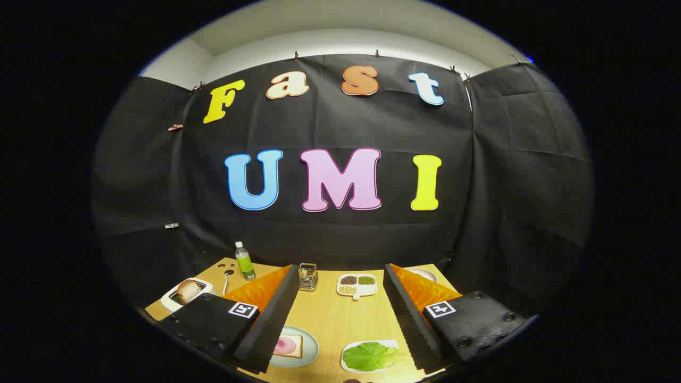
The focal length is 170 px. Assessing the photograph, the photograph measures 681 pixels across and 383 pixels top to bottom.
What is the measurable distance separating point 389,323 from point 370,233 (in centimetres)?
48.6

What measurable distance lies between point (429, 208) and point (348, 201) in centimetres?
41.1

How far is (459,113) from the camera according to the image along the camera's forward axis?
2.435 ft

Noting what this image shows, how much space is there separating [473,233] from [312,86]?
1.262m

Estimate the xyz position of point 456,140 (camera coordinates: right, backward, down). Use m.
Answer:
(0.608, -0.764, -0.366)

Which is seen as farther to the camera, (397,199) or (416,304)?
(397,199)

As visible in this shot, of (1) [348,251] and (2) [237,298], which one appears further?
(1) [348,251]

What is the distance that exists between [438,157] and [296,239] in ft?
2.774

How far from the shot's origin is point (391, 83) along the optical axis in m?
0.714

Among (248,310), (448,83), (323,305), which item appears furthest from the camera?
(448,83)

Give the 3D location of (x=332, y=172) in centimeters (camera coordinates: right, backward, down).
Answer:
(-5.9, -76.5, -13.5)

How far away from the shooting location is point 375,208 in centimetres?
78.9

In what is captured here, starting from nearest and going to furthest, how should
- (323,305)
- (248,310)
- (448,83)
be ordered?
1. (248,310)
2. (323,305)
3. (448,83)

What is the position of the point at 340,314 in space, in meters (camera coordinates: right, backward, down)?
(-0.017, -0.445, 0.431)

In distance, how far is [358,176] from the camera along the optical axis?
0.770m

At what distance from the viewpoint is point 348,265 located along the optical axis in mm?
817

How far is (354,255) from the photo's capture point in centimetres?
81.2

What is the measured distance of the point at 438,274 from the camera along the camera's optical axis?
63.5 cm

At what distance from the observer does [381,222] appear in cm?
79.9

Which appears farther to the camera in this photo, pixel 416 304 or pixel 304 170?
pixel 304 170

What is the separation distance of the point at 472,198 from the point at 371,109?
767 millimetres

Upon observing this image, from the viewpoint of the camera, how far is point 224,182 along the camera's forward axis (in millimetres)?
770

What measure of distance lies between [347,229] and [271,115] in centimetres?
75.5
